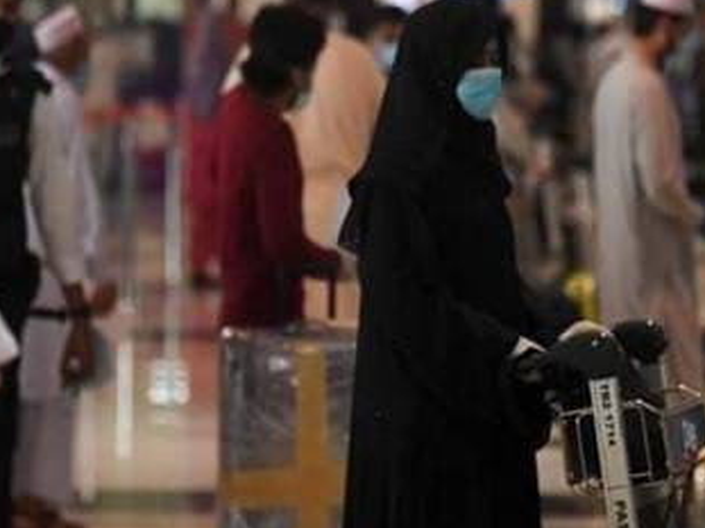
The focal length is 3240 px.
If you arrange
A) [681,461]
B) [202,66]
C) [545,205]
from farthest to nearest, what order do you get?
1. [202,66]
2. [545,205]
3. [681,461]

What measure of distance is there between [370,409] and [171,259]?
19.4 m

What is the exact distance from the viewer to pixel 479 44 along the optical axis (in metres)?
6.29

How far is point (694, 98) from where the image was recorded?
33.7 m

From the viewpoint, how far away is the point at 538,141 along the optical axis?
19.9 m

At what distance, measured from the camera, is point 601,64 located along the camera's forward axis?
22921 mm

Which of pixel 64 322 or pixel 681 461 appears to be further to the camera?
pixel 64 322

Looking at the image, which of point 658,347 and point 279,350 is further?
point 279,350

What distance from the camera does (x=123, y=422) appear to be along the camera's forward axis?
14.3 m

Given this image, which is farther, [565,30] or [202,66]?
[565,30]

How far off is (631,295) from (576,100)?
16728 mm

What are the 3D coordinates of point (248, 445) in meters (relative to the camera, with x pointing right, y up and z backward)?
(-0.27, -0.46, -8.26)

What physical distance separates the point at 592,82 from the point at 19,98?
1713cm

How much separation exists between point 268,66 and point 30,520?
279 centimetres

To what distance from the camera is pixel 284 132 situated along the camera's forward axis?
27.9 feet

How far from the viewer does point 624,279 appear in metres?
10.8

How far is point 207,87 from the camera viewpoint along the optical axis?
21.9 meters

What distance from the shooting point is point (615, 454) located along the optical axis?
5759 millimetres

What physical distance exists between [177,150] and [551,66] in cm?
324

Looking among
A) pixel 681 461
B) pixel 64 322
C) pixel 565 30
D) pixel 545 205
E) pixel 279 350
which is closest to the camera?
pixel 681 461

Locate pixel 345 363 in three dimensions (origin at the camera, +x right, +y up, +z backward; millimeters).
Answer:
(-17, -253, -8223)

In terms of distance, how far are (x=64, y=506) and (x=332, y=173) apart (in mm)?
1598

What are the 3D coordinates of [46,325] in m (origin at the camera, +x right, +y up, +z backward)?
(-0.98, -0.20, -10.32)
